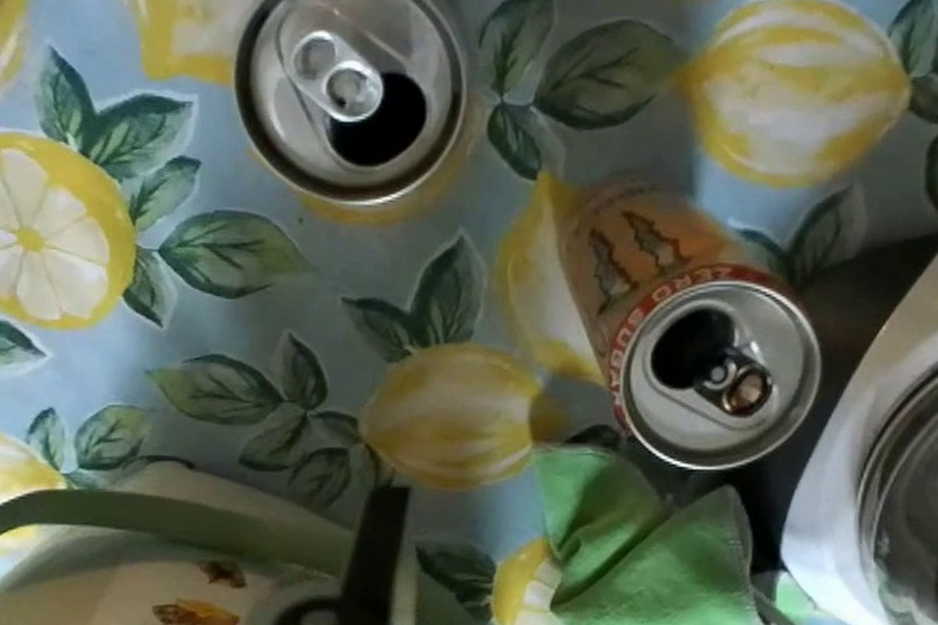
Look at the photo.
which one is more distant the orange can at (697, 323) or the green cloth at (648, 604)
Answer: The green cloth.
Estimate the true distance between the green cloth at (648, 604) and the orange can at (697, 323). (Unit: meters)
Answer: 0.191 meters.
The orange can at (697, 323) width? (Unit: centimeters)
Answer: 5.3 centimeters.
